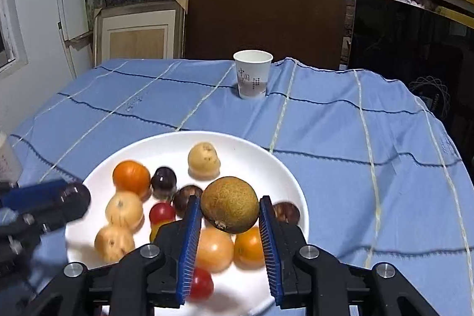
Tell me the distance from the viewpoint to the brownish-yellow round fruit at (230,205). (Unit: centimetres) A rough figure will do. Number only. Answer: 11
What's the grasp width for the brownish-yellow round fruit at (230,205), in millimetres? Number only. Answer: 28
